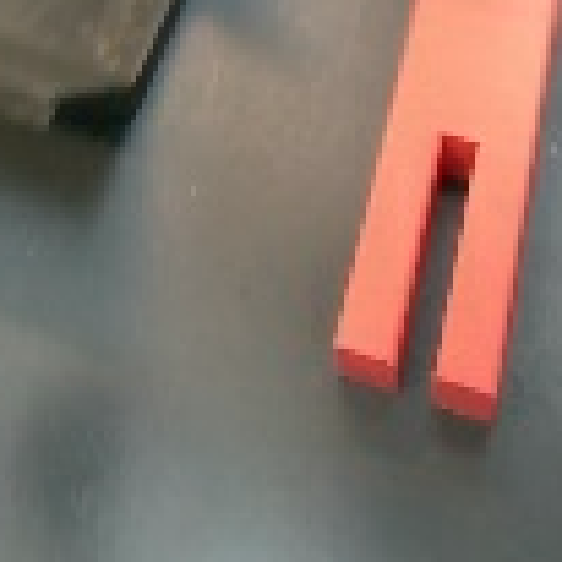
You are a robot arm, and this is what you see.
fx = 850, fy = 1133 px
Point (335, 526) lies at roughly 8.2 inches from the camera.
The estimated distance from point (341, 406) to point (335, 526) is 0.9 inches.
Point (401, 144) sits 8.7 inches from the camera.
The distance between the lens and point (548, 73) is 8.9 inches.
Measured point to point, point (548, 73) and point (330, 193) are 2.6 inches apart.
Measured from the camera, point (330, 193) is 9.3 inches away.
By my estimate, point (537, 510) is 8.0 inches from the camera.
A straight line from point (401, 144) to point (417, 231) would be 0.8 inches long.
